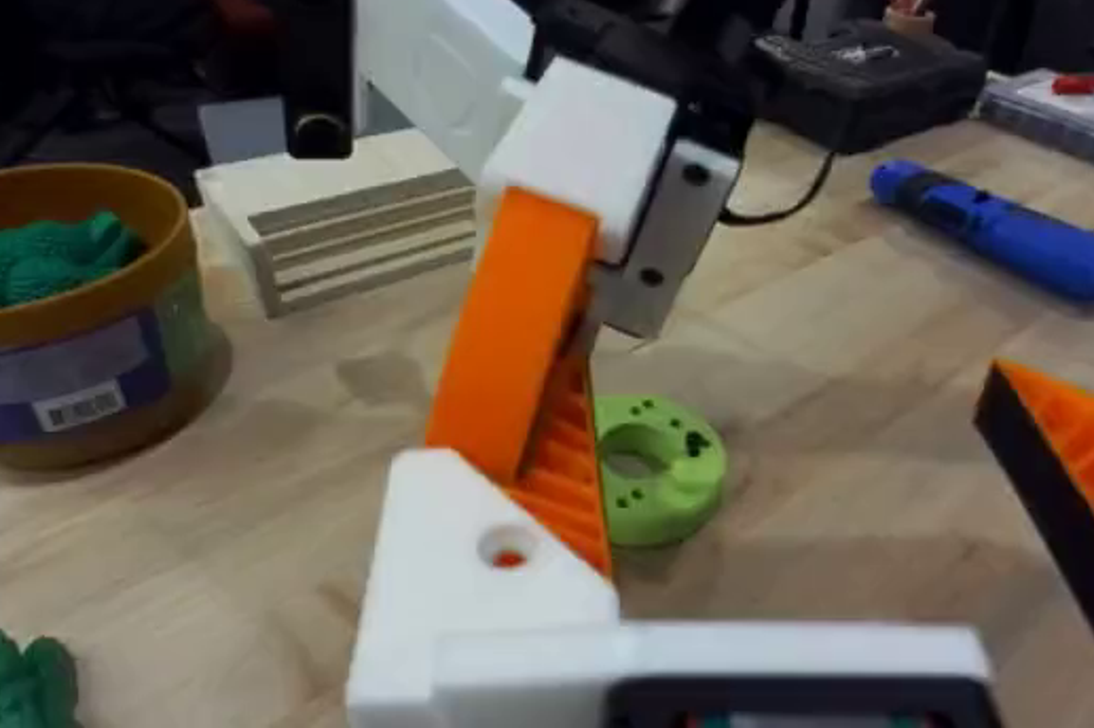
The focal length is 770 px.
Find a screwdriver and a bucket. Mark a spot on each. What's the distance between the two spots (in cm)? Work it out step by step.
Screwdriver: pixel (1054, 252), depth ≈ 53.4 cm
Bucket: pixel (81, 365), depth ≈ 33.1 cm
Gap across the image ≈ 53.7 cm
Depth gap = 53.4 - 33.1 = 20.3 cm
Straight-line distance = √(gap across the image² + depth gap²) = √(53.7² + 20.3²) = 57.4 cm
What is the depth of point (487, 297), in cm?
13.6
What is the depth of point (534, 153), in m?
0.159
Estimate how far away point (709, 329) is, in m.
0.492
